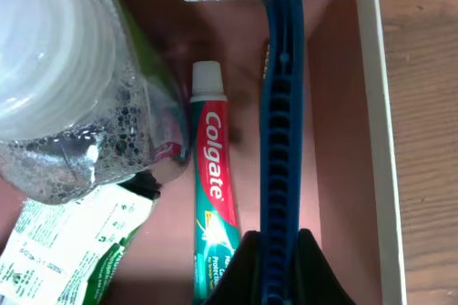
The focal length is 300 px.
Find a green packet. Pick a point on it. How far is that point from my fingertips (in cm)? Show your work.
Where the fingertips would meet: at (267, 246), depth ≈ 9.5 cm
Green packet: at (54, 268), depth ≈ 13.6 cm
Forward = object depth - fingertip depth = 13.6 - 9.5 = 4.1 cm
Right of the fingertips ≈ -10.0 cm
Down from the fingertips ≈ 2.5 cm
Total distance = sqrt(forward^2 + right^2 + down^2) = sqrt(4.1^2 + (-10.0)^2 + 2.5^2) = 11.1 cm
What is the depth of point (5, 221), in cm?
16.7
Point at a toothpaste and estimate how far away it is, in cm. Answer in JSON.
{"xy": [216, 213], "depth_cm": 16.4}
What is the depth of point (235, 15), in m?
0.186
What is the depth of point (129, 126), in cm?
8.5
